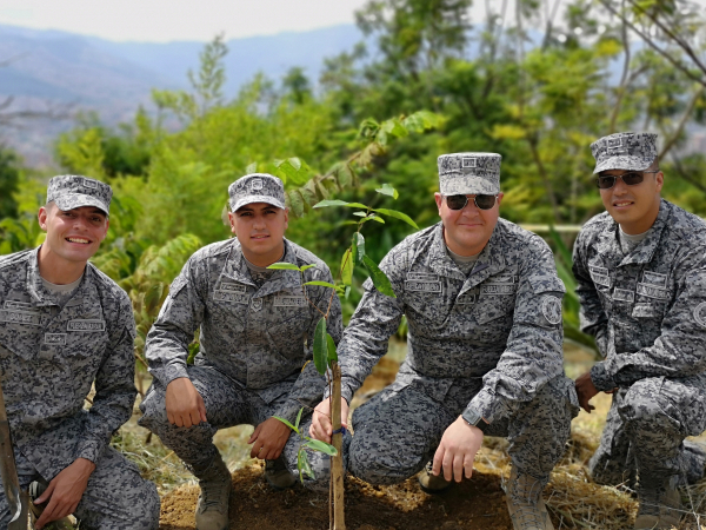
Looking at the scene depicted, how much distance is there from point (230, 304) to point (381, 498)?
964 millimetres

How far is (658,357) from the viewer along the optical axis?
2474 mm

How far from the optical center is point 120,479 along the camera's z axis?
2.37 meters

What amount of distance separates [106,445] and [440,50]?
811 cm

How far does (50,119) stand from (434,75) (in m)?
5.74

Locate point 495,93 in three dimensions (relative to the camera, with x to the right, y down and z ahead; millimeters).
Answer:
(1769, -2124, 8634)

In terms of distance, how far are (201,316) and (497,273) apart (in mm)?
1119

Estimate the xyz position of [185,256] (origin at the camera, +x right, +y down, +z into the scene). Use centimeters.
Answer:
(-93, -5, 377)

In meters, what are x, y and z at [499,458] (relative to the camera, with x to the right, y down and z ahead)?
(0.65, 0.86, 3.08)

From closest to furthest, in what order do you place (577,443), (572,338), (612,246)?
(612,246) → (577,443) → (572,338)

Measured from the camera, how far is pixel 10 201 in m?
8.78

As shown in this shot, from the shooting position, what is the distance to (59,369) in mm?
2350

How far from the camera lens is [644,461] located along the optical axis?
253cm

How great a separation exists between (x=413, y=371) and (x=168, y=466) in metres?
1.22

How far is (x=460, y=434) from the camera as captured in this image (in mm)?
2143

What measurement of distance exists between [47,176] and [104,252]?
210 inches

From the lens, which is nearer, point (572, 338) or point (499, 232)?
point (499, 232)

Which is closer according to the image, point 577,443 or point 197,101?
point 577,443

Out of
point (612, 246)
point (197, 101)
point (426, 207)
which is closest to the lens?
point (612, 246)

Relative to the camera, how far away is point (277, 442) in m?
2.40

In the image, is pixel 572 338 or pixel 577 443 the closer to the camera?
pixel 577 443

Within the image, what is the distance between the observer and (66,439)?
7.71 feet

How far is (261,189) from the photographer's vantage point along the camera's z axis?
2.46 metres
